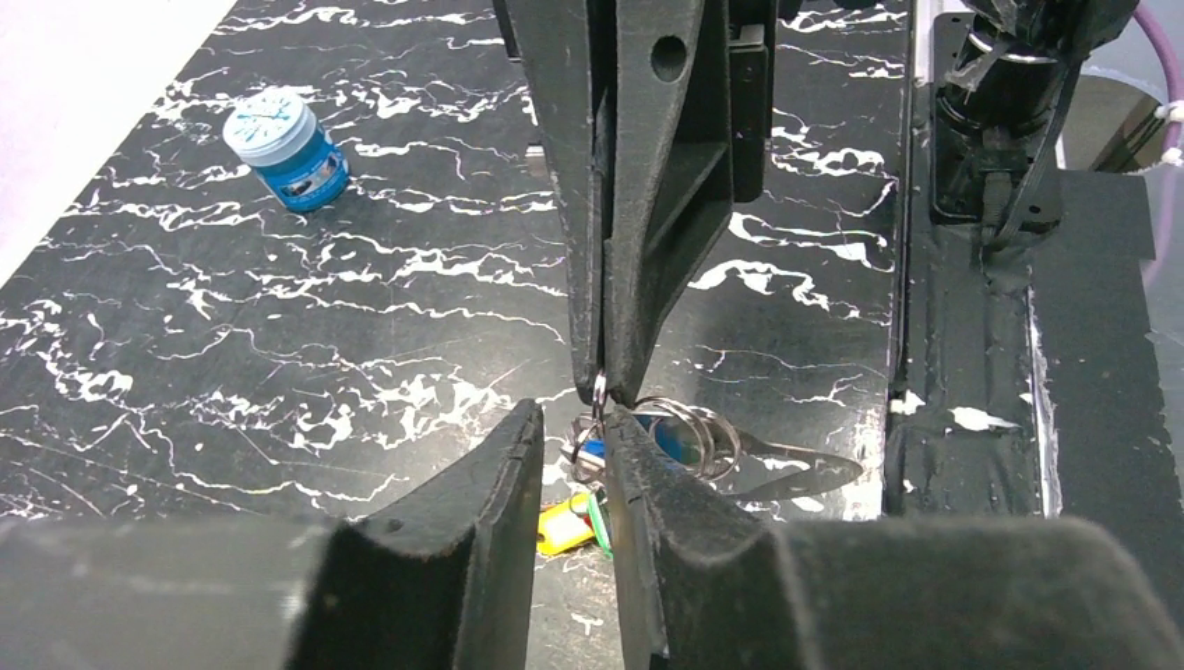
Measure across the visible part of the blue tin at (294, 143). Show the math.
Physical size ≈ 6.1 cm
Edges: (259, 177), (318, 122)
Apparent size = sqrt((318 - 259)^2 + (177 - 122)^2) = 81 px
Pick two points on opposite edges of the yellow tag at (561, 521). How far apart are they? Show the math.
Physical size ≈ 2.4 cm
Edges: (554, 506), (575, 547)
Apparent size = sqrt((575 - 554)^2 + (547 - 506)^2) = 46 px
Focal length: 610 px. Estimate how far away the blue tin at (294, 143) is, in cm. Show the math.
Distance = focal length * physical size / apparent size = 610 * 6.1 / 81 = 45.9 cm
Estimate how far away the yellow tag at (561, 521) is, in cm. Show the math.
Distance = focal length * physical size / apparent size = 610 * 2.4 / 46 = 31.8 cm
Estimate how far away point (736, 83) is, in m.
0.161
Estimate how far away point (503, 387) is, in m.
0.376
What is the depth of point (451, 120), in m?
0.512
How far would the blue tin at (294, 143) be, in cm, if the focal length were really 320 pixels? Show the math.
Distance = focal length * physical size / apparent size = 320 * 6.1 / 81 = 24.1 cm
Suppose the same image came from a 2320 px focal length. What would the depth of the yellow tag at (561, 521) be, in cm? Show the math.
Distance = focal length * physical size / apparent size = 2320 * 2.4 / 46 = 121.0 cm
